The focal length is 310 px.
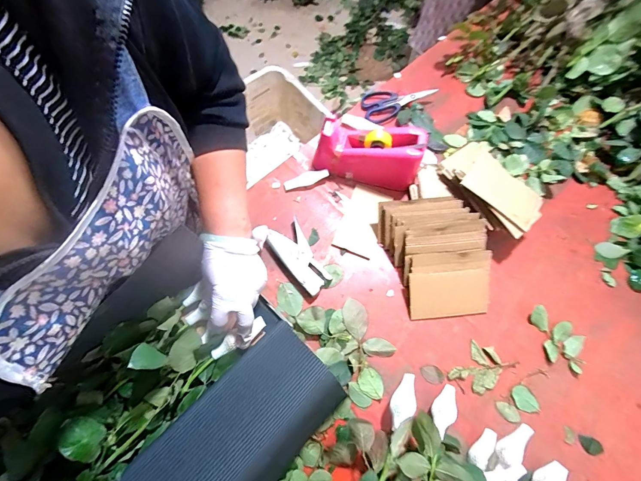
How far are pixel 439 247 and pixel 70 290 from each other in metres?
0.493

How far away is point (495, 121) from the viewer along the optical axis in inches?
26.38

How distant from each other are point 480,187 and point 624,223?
326 millimetres

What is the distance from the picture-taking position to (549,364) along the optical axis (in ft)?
1.650

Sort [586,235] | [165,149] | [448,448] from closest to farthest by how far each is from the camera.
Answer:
[165,149]
[448,448]
[586,235]

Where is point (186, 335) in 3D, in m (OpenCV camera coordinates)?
(-0.184, 0.132, 0.426)

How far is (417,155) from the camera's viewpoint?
51.9 cm

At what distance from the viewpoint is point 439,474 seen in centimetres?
40.5

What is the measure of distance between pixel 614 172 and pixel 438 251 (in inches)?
17.55

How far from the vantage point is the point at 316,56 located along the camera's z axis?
5.901 ft

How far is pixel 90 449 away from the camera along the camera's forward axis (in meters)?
0.356

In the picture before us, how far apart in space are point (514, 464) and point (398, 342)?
21.8 cm

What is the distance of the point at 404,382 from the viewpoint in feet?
1.503

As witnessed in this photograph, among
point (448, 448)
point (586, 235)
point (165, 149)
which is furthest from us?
point (586, 235)

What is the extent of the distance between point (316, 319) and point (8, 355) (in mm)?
372

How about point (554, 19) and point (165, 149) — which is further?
point (554, 19)

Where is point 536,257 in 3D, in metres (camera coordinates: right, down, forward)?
(0.408, 0.033, 0.571)

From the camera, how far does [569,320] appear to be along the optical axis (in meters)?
0.525

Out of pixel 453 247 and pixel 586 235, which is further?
pixel 586 235

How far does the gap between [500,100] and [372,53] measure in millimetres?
1258

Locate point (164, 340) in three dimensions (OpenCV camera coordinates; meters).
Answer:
(-0.211, 0.136, 0.418)

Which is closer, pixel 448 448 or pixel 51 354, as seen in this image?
pixel 51 354

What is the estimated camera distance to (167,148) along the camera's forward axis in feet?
1.000
